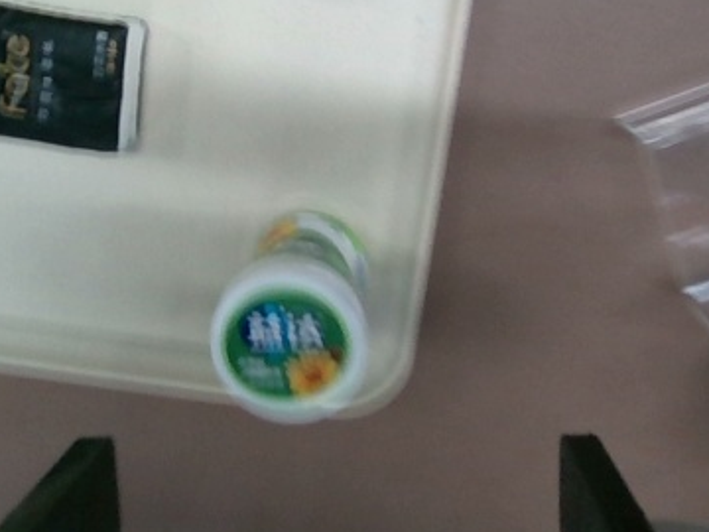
After a 10 cm push forward along its pointing axis, is the end effector still shy of the tray at (345, 4)? Yes or no? -> Yes.
Work out whether, in its camera frame, the gripper shifts up or down to point straight at the tray at (345, 4). -> Up.
